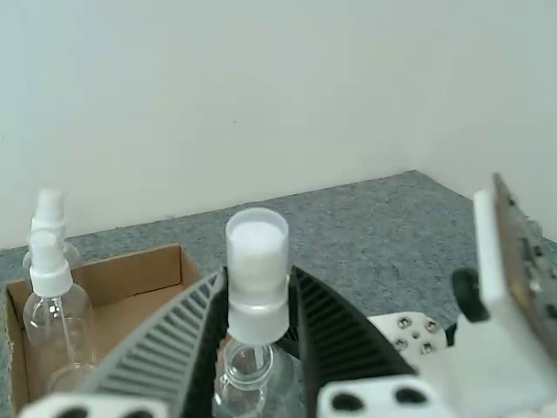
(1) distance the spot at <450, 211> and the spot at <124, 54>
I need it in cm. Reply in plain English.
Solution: The distance separating the spot at <450, 211> and the spot at <124, 54> is roughly 58.9 centimeters.
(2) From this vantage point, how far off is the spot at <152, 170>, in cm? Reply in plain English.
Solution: From the lens, the spot at <152, 170> is about 53.4 centimeters away.
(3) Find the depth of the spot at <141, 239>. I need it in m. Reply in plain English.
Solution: From where the picture was taken, the spot at <141, 239> is about 0.523 meters away.
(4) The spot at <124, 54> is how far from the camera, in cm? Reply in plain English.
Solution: The camera is separated from the spot at <124, 54> by 44.8 centimeters.
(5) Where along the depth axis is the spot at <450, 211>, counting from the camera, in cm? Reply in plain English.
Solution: Seen from the camera, the spot at <450, 211> lies at a depth of 72.1 centimeters.
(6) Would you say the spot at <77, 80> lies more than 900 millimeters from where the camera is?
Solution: Nope
